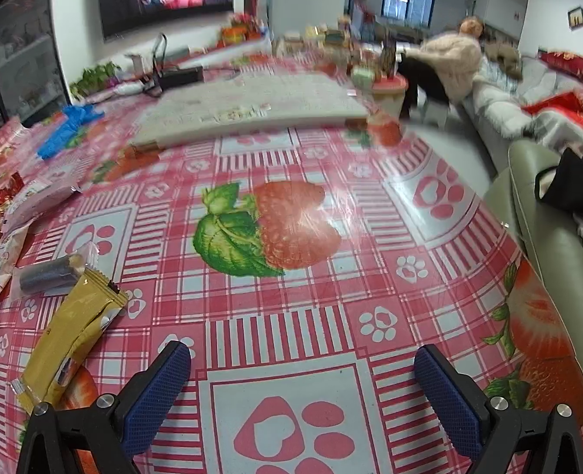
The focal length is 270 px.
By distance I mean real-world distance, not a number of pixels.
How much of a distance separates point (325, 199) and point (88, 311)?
0.157 meters

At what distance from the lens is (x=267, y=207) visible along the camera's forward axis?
0.548 ft

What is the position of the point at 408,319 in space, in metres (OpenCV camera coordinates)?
(0.056, 0.038, 0.115)

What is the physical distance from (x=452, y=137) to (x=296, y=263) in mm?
1857

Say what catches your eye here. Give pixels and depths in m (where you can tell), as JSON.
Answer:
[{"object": "dark roll", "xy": [51, 273]}, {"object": "green sofa", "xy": [559, 249]}, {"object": "table", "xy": [378, 224], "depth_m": 0.157}, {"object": "gold bar", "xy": [73, 340]}]

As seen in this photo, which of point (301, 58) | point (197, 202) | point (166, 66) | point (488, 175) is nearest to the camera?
point (197, 202)

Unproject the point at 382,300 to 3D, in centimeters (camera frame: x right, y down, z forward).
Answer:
(4.5, 3.1, 12.3)

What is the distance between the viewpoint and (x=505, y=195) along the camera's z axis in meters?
0.562

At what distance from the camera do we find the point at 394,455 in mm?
75

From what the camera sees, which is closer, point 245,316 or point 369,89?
point 245,316

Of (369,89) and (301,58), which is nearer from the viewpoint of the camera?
(301,58)

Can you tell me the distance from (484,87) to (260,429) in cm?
215.8

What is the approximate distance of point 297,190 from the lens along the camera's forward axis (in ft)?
0.585

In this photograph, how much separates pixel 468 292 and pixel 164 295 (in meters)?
0.160

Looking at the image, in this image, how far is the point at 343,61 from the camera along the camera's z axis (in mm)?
949

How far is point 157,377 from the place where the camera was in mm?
76

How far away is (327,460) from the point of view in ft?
0.250

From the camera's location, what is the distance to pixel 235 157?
0.689 ft
